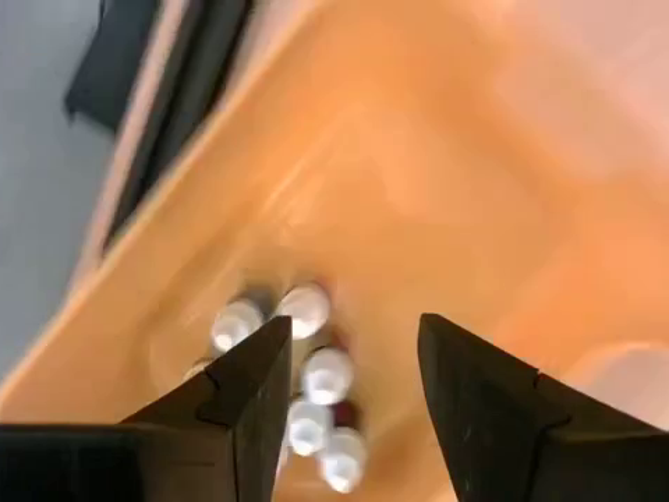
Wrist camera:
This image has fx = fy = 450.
For a straight-on approach to the white-capped bottle at (310, 417), shift the end effector 1 cm left and 6 cm down.
The approach depth from the fingertips to the small bottle at (304, 304) is about 7 cm.
The approach-axis offset between the TCP and the white-capped bottle at (310, 417) is 4 cm.
With the gripper as reference, the small bottle at (304, 304) sits to the left.
